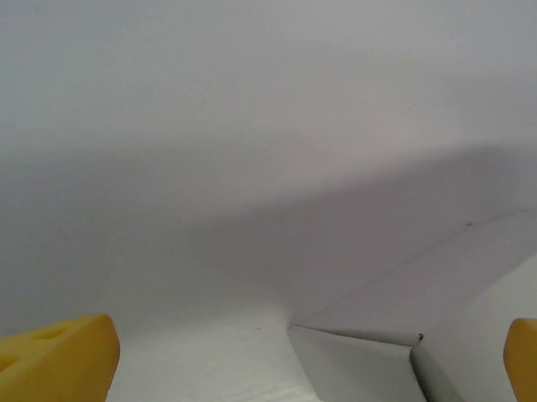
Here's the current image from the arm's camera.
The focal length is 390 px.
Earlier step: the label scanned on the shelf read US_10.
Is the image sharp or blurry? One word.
Blurry
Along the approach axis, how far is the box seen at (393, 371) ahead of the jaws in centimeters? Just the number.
1.5
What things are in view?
Two yellow-orange gripper fingers and a pale, open box-like object with a flap are in view on a whitish surface.
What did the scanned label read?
It read US_10.
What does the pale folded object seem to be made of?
It seems to be made of thin cardboard or stiff paper.
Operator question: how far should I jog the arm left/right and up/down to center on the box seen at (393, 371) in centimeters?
right 2.4 and down 3.0
